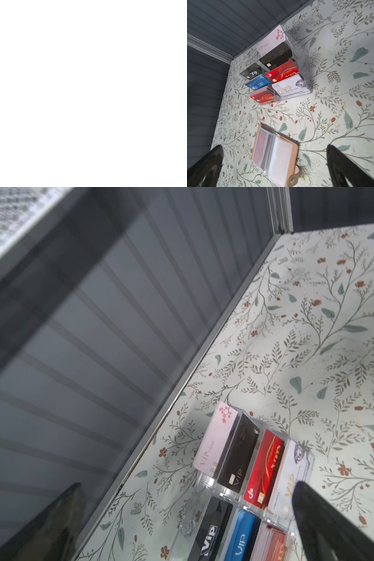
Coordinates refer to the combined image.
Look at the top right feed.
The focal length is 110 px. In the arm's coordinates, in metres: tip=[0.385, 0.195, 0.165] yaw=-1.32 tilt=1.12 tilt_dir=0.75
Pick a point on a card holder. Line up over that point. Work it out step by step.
Card holder: pixel (295, 150)
Spot straight below the gripper: (331, 146)
Error right in the picture ≈ -0.077 m
Error up in the picture ≈ -0.007 m
Picture right, in the arm's axes = (cos(yaw), sin(yaw)) = (cos(-1.32), sin(-1.32)) = (0.248, -0.969)
Picture up, in the arm's axes = (-sin(yaw), cos(yaw)) = (0.969, 0.248)
Move = error right × picture right + error up × picture up = -0.077 × (0.248, -0.969) + (-0.007) × (0.969, 0.248) = (-0.026, 0.073) m
Target = tip + move = (0.385, 0.195) + (-0.026, 0.073) = (0.359, 0.268) m
Distance to move = √((-0.026)² + 0.073²) = 0.077 m
Lined up already (within 0.02 m)? 0.077 ≥ 0.02, so no
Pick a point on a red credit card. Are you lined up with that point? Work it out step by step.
Red credit card: pixel (262, 144)
Spot straight below the gripper: (331, 146)
Error right in the picture ≈ -0.182 m
Error up in the picture ≈ 0.006 m
Picture right, in the arm's axes = (cos(yaw), sin(yaw)) = (cos(-1.32), sin(-1.32)) = (0.248, -0.969)
Picture up, in the arm's axes = (-sin(yaw), cos(yaw)) = (0.969, 0.248)
Move = error right × picture right + error up × picture up = -0.182 × (0.248, -0.969) + 0.006 × (0.969, 0.248) = (-0.039, 0.178) m
Target = tip + move = (0.385, 0.195) + (-0.039, 0.178) = (0.346, 0.373) m
Distance to move = √((-0.039)² + 0.178²) = 0.182 m
Lined up (within 0.02 m)? 0.182 ≥ 0.02, so no
